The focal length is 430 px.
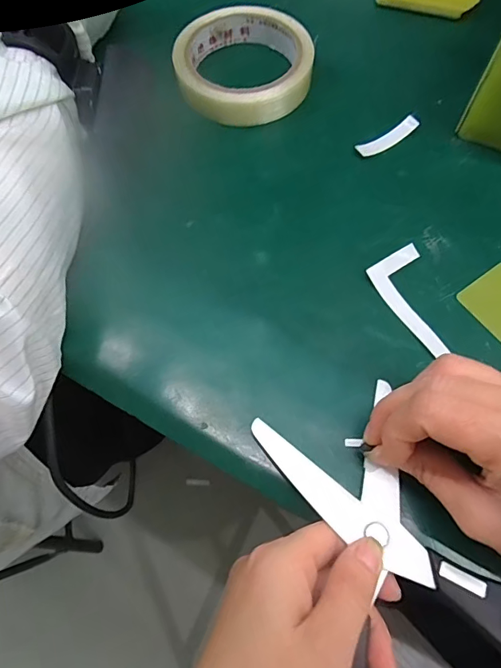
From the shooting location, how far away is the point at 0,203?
0.205 metres

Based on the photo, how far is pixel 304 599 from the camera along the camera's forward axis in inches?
6.71

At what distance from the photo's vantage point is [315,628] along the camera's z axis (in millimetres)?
160

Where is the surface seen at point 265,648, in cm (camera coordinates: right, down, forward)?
(0.5, 11.1, 15.4)

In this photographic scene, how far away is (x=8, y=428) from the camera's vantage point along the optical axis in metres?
0.205

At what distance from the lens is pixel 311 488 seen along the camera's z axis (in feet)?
0.679

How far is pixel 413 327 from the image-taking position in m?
0.245

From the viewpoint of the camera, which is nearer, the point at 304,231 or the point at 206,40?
the point at 304,231

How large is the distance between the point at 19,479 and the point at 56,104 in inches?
13.84

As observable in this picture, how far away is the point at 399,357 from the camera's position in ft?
0.782

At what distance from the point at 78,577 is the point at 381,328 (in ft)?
2.851

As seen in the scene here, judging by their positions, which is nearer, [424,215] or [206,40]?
[424,215]

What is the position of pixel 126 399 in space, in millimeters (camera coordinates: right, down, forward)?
(-68, 35, 237)

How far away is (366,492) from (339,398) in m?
0.049

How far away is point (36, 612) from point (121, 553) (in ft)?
0.584

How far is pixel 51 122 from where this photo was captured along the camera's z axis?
9.24 inches

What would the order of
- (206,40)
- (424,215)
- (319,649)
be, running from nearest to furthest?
(319,649) → (424,215) → (206,40)

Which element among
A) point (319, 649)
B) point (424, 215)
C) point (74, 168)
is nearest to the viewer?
point (319, 649)

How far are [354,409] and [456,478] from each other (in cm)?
5.9

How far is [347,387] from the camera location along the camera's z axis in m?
0.234

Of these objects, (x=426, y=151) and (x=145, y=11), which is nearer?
(x=426, y=151)

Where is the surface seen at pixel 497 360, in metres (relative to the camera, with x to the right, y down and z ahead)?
(0.136, 0.014, 0.238)
